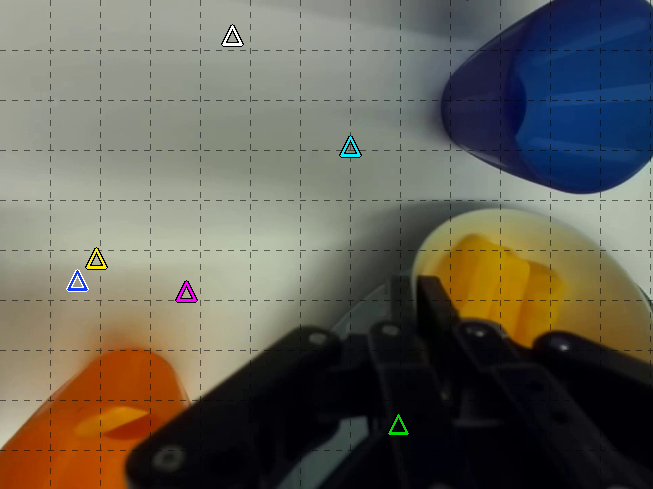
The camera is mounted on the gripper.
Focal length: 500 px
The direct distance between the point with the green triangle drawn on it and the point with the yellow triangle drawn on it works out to 199 millimetres.
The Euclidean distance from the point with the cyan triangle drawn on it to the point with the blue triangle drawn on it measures 152 millimetres.
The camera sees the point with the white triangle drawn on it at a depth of 235 millimetres.
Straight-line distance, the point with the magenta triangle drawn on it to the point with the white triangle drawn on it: 128 millimetres.
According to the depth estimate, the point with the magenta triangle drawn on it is 255 millimetres from the camera.
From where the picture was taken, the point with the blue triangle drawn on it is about 240 millimetres away.
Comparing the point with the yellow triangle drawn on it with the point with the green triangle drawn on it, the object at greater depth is the point with the yellow triangle drawn on it.
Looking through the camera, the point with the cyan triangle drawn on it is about 260 millimetres away.
